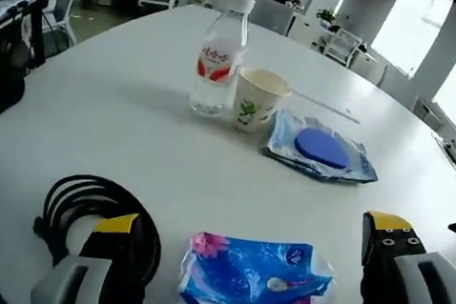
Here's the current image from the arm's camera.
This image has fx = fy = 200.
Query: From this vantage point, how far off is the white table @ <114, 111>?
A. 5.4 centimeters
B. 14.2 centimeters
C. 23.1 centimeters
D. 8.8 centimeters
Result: C
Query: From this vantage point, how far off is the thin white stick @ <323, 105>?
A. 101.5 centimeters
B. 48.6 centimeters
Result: B
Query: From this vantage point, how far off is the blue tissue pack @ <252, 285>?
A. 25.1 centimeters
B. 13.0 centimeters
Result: B
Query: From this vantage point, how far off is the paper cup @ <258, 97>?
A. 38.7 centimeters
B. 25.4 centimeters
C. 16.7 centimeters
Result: B
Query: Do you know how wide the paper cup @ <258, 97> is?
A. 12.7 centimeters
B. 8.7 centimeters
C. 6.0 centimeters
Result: C
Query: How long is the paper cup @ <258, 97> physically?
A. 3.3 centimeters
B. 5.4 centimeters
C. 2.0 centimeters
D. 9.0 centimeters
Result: D
